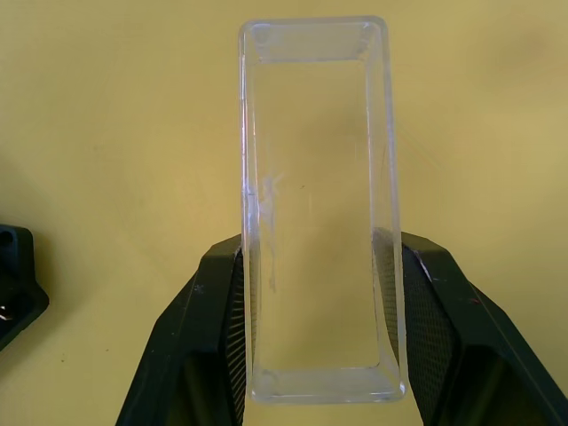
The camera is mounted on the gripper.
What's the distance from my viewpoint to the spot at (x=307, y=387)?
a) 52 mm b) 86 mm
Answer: b) 86 mm
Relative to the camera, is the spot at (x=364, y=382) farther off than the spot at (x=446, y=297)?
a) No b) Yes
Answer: b) Yes
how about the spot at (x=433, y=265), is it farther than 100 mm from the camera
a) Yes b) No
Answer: b) No
